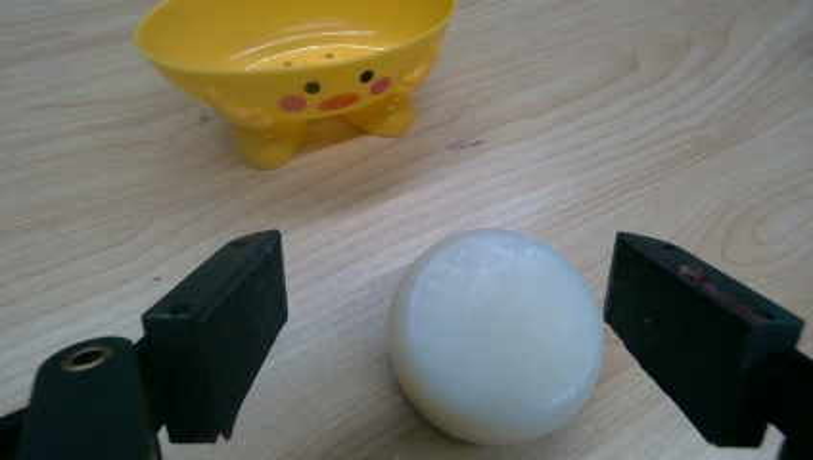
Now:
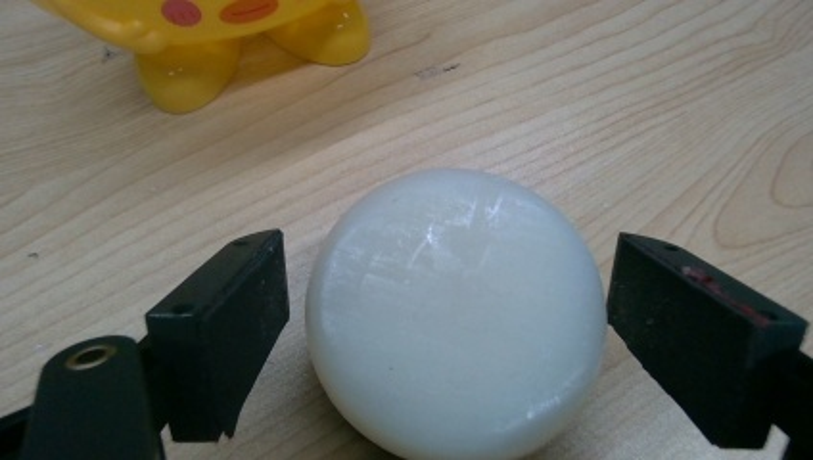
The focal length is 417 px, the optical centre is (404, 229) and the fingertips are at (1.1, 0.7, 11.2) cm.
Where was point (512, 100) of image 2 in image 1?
[526, 171]
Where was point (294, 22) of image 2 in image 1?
[363, 106]
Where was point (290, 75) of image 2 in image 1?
[351, 143]
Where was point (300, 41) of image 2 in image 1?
[360, 117]
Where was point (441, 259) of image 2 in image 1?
[490, 291]
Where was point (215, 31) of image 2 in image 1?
[310, 114]
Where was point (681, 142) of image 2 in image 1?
[655, 211]
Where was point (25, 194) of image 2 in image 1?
[146, 230]
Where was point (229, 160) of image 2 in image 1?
[305, 209]
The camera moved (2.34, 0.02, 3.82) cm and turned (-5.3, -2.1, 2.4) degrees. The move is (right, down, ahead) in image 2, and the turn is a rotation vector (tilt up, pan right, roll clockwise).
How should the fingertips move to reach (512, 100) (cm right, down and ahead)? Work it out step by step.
Match in image 1: (526, 171)
Lens distortion: small
Corrected for the turn = (526, 171) rotated by (5.3, 2.1, -2.4) degrees = (542, 125)
Parallax in x = 542 - 512 = 30 px
Pixels from centre = 542 - 404 = 138 px
Depth = (focal length · move right - pixels from centre · move ahead) / parallax = (417 · 2.34 - 138 · 3.82) / 30 = (975.78 - 527.16) / 30 = 448.62 / 30 = 15.0 cm
Right of the camera = (x - centre x) · depth / focal length = (512 - 404) · 15.0 / 417 = 3.9 cm
Down from the camera = (y - centre y) · depth / focal length = (100 - 229) · 15.0 / 417 = -4.6 cm
Offset = (right, down, depth) - fingertips = (3.9, -4.6, 15.0) - (1.1, 0.7, 11.2) = (2.8, -5.3, 3.8) cm
If I closed now, would that point be between the fingertips? no
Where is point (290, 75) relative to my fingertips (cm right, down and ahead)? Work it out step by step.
Match in image 1: (351, 143)
Lens distortion: small
Corrected for the turn = (351, 143) rotated by (5.3, 2.1, -2.4) degrees = (361, 104)
Parallax in x = 361 - 290 = 71 px
Pixels from centre = 361 - 404 = -43 px
Depth = (focal length · move right - pixels from centre · move ahead) / parallax = (417 · 2.34 - (-43) · 3.82) / 71 = (975.78 - (-164.26)) / 71 = 1140.04 / 71 = 16.1 cm
Right of the camera = (x - centre x) · depth / focal length = (290 - 404) · 16.1 / 417 = -4.4 cm
Down from the camera = (y - centre y) · depth / focal length = (75 - 229) · 16.1 / 417 = -5.9 cm
Offset = (right, down, depth) - fingertips = (-4.4, -5.9, 16.1) - (1.1, 0.7, 11.2) = (-5.5, -6.6, 4.9) cm
If I closed now, would that point be between the fingertips? no
